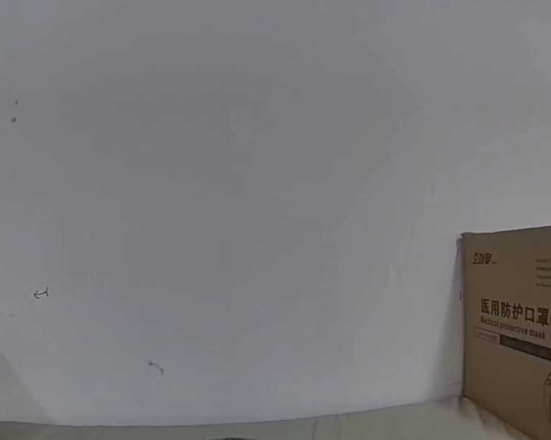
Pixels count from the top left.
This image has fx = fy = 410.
[INFO] deeper object, pixel (470, 122) vs pixel (99, 344): pixel (470, 122)
[INFO] distance pixel (423, 395) to pixel (51, 150): 134.4 cm
[INFO] camera range to pixel (356, 224): 114.0 cm
[INFO] pixel (423, 395) distance to camera: 111.5 cm
[INFO] pixel (117, 5) depth from viewpoint: 113.5 cm
[INFO] pixel (168, 371) z-depth: 103.8 cm
[INFO] pixel (51, 150) distance from viewpoint: 106.6 cm
